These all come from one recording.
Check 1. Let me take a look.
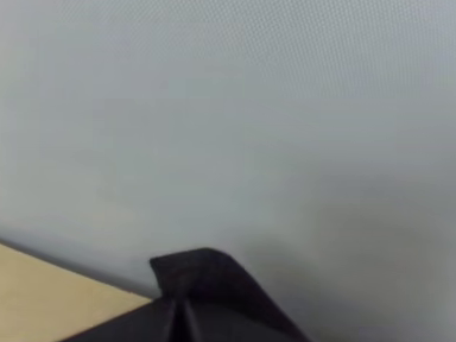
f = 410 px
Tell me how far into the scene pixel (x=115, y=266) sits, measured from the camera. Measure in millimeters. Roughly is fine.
That's 229mm.
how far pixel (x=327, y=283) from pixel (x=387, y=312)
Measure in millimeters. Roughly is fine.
The distance is about 52mm.
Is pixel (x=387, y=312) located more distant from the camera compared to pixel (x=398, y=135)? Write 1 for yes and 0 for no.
1
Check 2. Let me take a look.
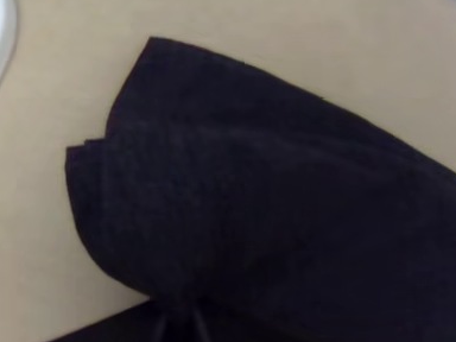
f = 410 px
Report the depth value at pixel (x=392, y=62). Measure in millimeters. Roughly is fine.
I'd estimate 221mm.
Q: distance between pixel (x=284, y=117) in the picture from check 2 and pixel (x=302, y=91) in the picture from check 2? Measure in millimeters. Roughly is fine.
Best guess: 17mm.
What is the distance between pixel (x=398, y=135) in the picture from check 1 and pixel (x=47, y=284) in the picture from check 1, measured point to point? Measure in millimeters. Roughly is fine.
Straight line: 199mm.
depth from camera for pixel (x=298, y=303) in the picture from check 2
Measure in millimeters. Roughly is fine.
Close to 183mm.
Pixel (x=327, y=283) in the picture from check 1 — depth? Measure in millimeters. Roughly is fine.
About 210mm from the camera.
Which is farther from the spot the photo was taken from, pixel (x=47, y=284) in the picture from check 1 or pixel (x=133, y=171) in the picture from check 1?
Pixel (x=47, y=284) in the picture from check 1, I'd say.
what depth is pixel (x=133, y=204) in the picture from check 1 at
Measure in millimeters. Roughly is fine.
189mm from the camera.
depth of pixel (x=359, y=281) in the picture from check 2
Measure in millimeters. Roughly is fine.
Pixel (x=359, y=281) in the picture from check 2 sits about 191mm away.
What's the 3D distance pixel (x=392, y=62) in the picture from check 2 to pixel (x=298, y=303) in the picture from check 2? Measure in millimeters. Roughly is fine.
Around 145mm.
